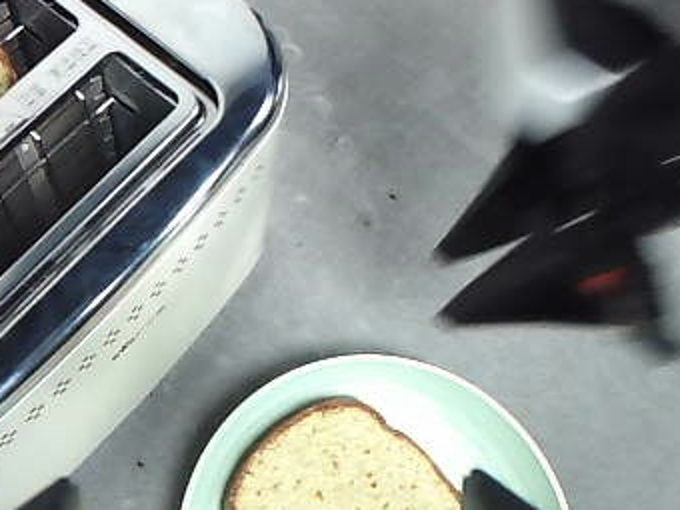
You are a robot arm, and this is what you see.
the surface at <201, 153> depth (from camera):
347 mm
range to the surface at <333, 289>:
532 mm
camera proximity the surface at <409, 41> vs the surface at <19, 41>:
the surface at <19, 41>
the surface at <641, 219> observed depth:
347 mm
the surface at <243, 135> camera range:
354 mm
